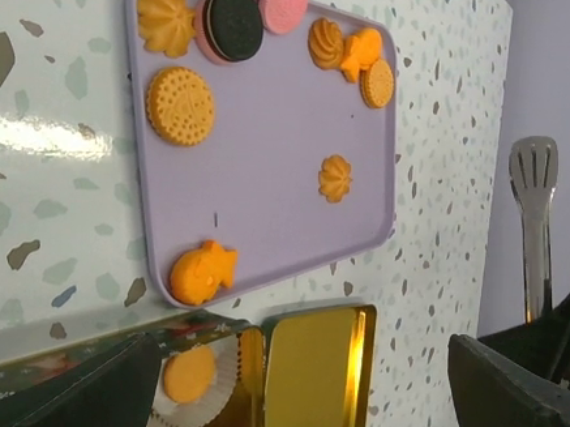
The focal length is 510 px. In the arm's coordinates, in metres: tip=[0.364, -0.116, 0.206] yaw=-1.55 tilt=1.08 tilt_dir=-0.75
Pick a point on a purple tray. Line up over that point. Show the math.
Purple tray: at (240, 189)
Spot straight below the gripper: (13, 269)
Offset right in the image ≈ 0.161 m
Offset up in the image ≈ 0.039 m
Image right, in the arm's axes = (cos(yaw), sin(yaw)) = (cos(-1.55), sin(-1.55)) = (0.021, -1.000)
Image up, in the arm's axes = (-sin(yaw), cos(yaw)) = (1.000, 0.021)
Move = offset right × image right + offset up × image up = 0.161 × (0.021, -1.000) + 0.039 × (1.000, 0.021) = (0.042, -0.160) m
Goal = tip + move = (0.364, -0.116) + (0.042, -0.160) = (0.406, -0.276) m
Length of the move = √(0.042² + (-0.160)²) = 0.165 m
Lined up already (within 0.02 m)? 0.165 ≥ 0.02, so no
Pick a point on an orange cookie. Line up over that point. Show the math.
Orange cookie: at (180, 101)
Spot straight below the gripper: (13, 269)
Offset right in the image ≈ 0.097 m
Offset up in the image ≈ 0.094 m
Image right, in the arm's axes = (cos(yaw), sin(yaw)) = (cos(-1.55), sin(-1.55)) = (0.021, -1.000)
Image up, in the arm's axes = (-sin(yaw), cos(yaw)) = (1.000, 0.021)
Move = offset right × image right + offset up × image up = 0.097 × (0.021, -1.000) + 0.094 × (1.000, 0.021) = (0.096, -0.095) m
Goal = tip + move = (0.364, -0.116) + (0.096, -0.095) = (0.460, -0.211) m
Length of the move = √(0.096² + (-0.095)²) = 0.135 m
Lined up already (within 0.02 m)? 0.135 ≥ 0.02, so no
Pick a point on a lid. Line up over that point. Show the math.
Lid: at (318, 362)
Spot straight below the gripper: (13, 269)
Offset right in the image ≈ 0.268 m
Offset up in the image ≈ -0.131 m
Image right, in the arm's axes = (cos(yaw), sin(yaw)) = (cos(-1.55), sin(-1.55)) = (0.021, -1.000)
Image up, in the arm's axes = (-sin(yaw), cos(yaw)) = (1.000, 0.021)
Move = offset right × image right + offset up × image up = 0.268 × (0.021, -1.000) + (-0.131) × (1.000, 0.021) = (-0.125, -0.271) m
Goal = tip + move = (0.364, -0.116) + (-0.125, -0.271) = (0.239, -0.387) m
Length of the move = √((-0.125)² + (-0.271)²) = 0.298 m
Lined up already (within 0.02 m)? 0.298 ≥ 0.02, so no
